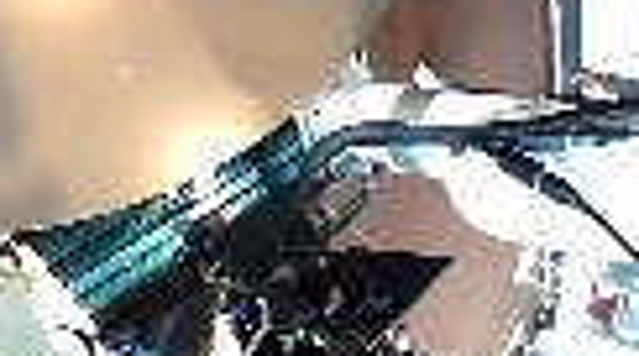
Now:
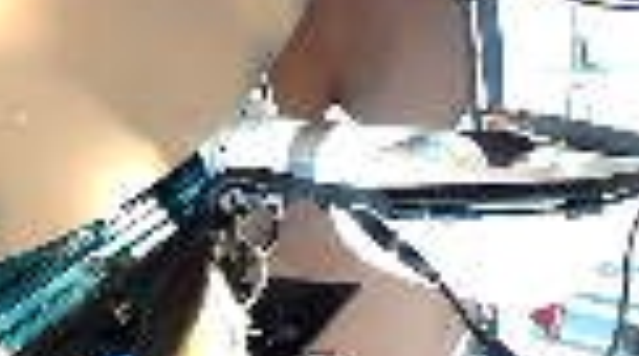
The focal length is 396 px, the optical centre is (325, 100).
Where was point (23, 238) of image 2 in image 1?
[107, 197]
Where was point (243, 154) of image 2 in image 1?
[340, 117]
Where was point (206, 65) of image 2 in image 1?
[310, 23]
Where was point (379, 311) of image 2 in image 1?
[442, 290]
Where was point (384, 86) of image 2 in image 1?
[467, 67]
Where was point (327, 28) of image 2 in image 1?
[406, 0]
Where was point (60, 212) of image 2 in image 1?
[148, 171]
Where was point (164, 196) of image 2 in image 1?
[257, 159]
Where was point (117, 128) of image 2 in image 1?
[220, 84]
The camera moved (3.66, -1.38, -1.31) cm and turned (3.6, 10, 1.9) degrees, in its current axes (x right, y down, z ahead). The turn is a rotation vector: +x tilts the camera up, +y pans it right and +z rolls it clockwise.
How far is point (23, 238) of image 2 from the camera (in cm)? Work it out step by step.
Match in image 1: (107, 197)
Lens distortion: too large to triangulate
Depth by eye ~ 25.7 cm
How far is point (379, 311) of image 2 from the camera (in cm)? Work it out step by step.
Match in image 1: (442, 290)
Lens distortion: too large to triangulate
Depth by eye ~ 234.9 cm
